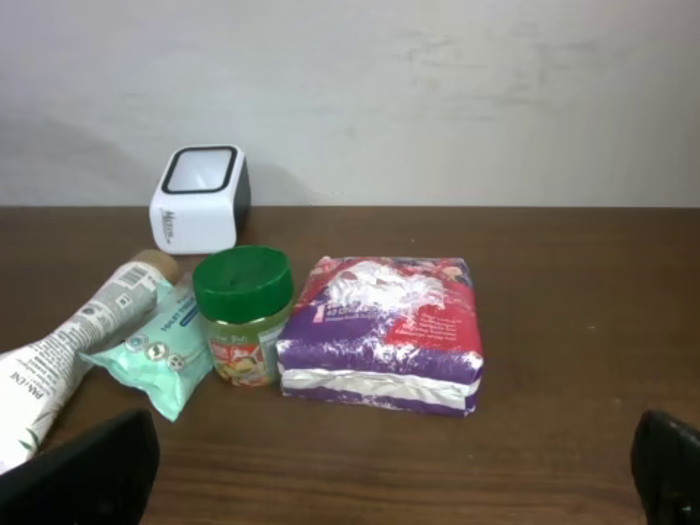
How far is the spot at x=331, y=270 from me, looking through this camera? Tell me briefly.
About 37.8 centimetres.

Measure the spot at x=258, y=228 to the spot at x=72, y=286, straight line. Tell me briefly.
Close to 20.4 centimetres.

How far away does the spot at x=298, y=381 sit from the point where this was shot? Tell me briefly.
The spot at x=298, y=381 sits about 32.0 centimetres away.

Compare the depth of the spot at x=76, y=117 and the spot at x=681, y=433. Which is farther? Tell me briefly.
The spot at x=76, y=117 is the more distant one.

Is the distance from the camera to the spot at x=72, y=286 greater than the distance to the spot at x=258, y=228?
No

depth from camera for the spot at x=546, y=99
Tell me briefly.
That's 54.0 centimetres.

